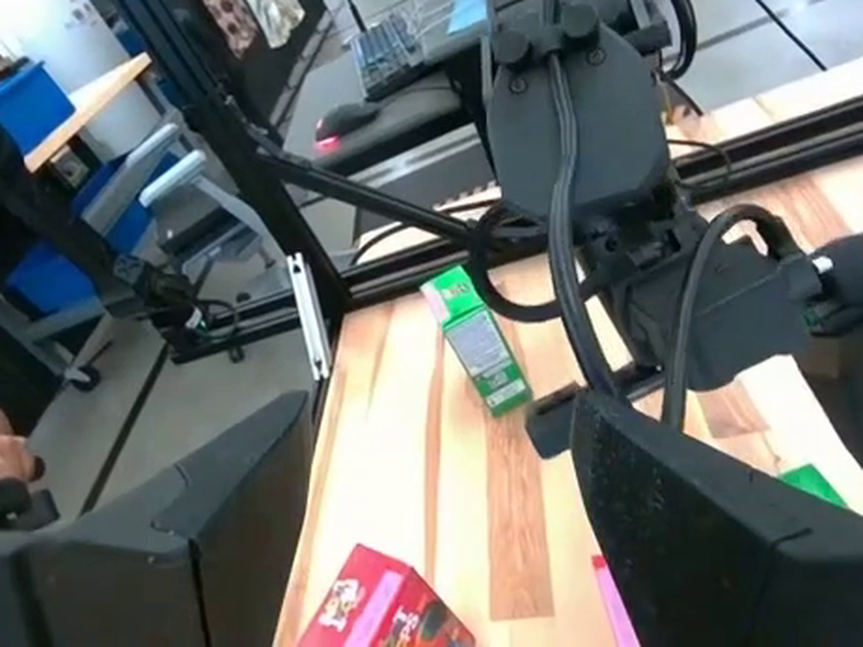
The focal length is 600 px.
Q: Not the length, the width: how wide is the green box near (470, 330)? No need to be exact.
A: 0.04m
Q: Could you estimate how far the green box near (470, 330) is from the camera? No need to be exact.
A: 0.50m
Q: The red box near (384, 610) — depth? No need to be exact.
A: 0.34m
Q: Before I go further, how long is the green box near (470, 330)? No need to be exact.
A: 0.14m
